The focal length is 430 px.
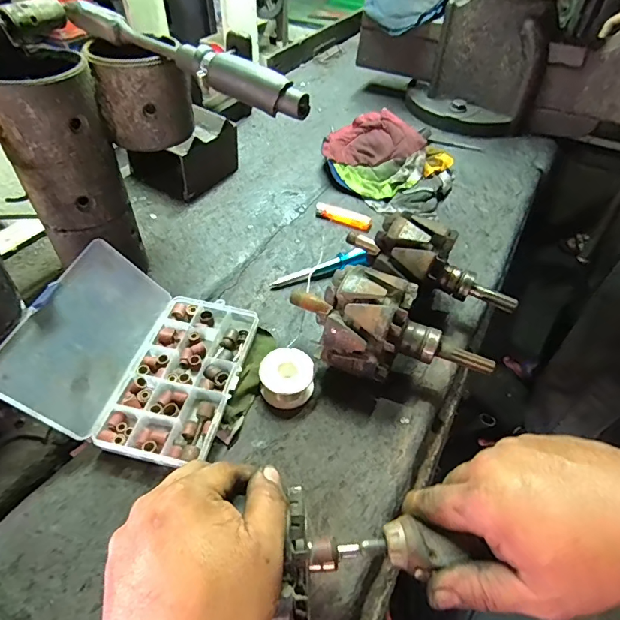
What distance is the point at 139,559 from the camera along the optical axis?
9.20 inches

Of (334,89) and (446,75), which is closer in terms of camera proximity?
(446,75)

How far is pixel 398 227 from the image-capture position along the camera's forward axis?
0.455 meters

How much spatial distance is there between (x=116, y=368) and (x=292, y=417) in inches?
6.97

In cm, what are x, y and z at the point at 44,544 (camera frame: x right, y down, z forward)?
(-20.5, 18.1, 33.1)

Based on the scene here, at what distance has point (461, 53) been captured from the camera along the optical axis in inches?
30.45

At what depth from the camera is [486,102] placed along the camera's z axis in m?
0.808

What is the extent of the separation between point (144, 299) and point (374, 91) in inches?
30.45

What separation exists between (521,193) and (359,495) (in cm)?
55.3

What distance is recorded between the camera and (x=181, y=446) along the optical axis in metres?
0.369

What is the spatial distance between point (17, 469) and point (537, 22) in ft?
2.992

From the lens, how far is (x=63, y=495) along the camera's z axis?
35.5cm

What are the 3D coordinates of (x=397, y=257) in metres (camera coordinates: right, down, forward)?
(0.091, -0.055, 0.448)

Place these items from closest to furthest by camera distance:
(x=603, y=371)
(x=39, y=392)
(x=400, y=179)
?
(x=39, y=392) < (x=400, y=179) < (x=603, y=371)

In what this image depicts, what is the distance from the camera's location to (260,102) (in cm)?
33.8

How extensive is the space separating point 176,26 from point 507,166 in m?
2.194

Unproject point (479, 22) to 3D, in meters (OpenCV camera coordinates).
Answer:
(0.287, -0.487, 0.727)

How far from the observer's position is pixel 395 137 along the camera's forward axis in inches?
27.20

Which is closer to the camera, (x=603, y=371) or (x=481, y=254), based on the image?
(x=481, y=254)

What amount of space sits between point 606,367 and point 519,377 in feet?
1.877

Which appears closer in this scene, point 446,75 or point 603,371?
point 446,75

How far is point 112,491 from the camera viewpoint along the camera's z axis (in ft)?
1.186

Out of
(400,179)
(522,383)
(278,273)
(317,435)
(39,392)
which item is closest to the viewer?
(39,392)
